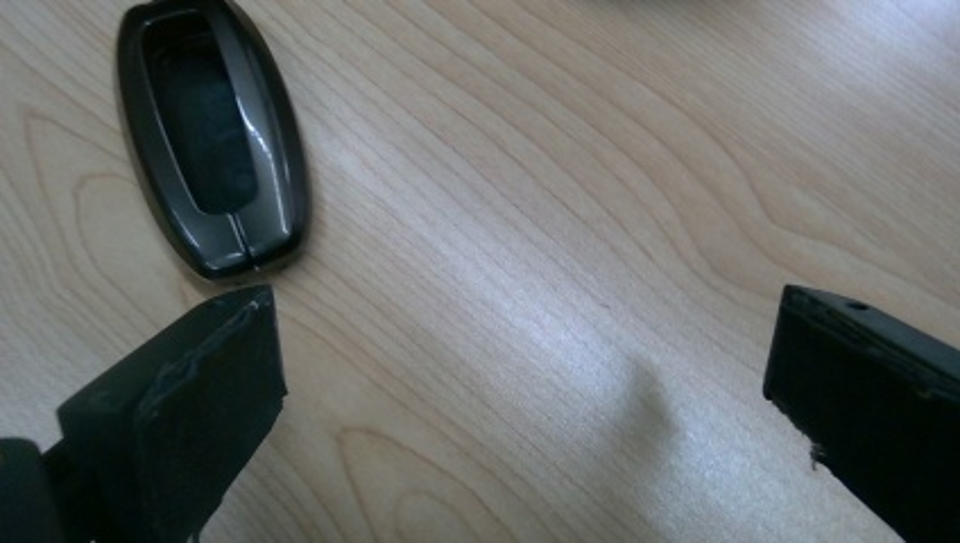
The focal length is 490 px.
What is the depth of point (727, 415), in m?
0.120
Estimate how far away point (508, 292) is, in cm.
12.8
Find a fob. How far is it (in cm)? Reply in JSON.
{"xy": [213, 136], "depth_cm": 12.1}
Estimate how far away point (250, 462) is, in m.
0.111
